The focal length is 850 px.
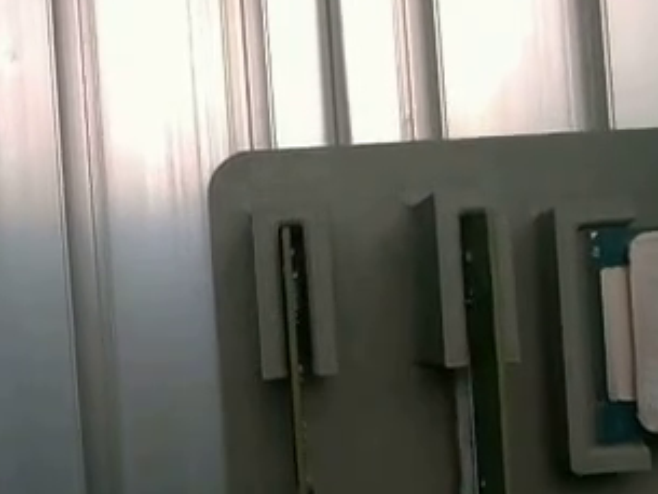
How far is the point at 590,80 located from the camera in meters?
0.207

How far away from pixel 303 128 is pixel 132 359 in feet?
0.217

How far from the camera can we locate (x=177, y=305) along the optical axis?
0.192m

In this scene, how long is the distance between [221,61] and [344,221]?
0.156 ft

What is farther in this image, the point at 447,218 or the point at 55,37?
the point at 55,37

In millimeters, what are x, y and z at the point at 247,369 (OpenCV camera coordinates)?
(-18, 28, 188)

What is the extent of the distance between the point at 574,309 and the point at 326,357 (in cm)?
5.6

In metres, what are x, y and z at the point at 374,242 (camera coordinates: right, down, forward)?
(0.010, -0.001, 0.191)

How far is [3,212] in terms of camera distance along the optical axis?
0.630ft

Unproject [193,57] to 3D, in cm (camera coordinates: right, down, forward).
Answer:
(-3.2, -4.4, 19.9)

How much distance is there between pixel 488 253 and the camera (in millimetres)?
167

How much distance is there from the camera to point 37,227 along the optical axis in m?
0.192

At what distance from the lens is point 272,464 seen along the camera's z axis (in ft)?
0.611

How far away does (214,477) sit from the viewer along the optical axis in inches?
7.43

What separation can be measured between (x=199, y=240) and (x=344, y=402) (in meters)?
0.049

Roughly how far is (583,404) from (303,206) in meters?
0.074

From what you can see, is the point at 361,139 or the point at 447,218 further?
the point at 361,139

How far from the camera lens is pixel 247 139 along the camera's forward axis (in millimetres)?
199

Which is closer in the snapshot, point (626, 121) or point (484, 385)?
point (484, 385)

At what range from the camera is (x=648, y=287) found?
0.182m

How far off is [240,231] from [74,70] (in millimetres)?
56
